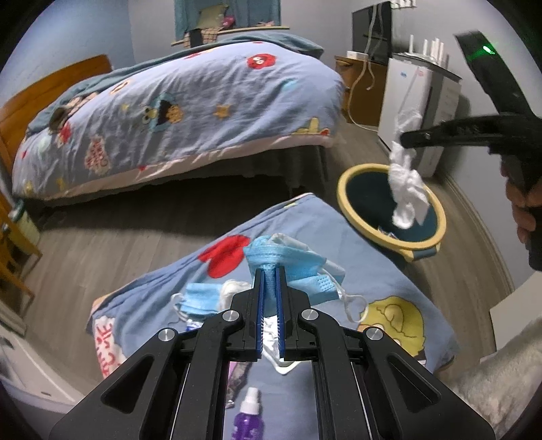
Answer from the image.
[INFO] camera-to-cartoon-print blue cover at <339, 237> distance: 35.3 cm.
[INFO] true distance the spot at <231, 348> to the spot at <136, 147>: 68.7 cm.
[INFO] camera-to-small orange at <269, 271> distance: Can't see any small orange.
[INFO] viewer distance to the spot at <191, 301>: 27.0 cm.
